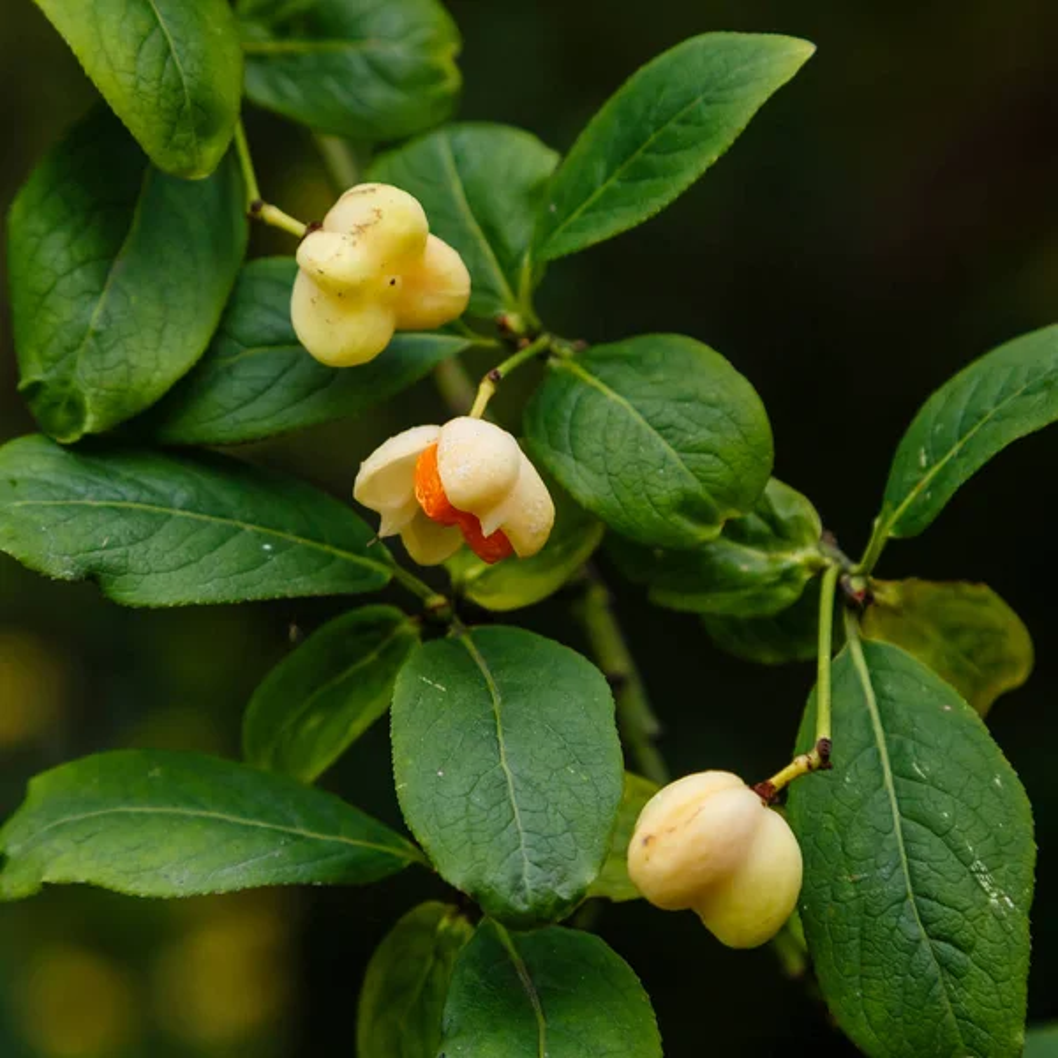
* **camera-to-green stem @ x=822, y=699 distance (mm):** 181
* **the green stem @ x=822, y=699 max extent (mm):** 18
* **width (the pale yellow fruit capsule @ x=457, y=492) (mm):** 15
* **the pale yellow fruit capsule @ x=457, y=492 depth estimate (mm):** 172
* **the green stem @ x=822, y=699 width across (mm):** 1
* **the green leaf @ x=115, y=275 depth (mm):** 193
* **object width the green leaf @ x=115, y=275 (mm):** 18
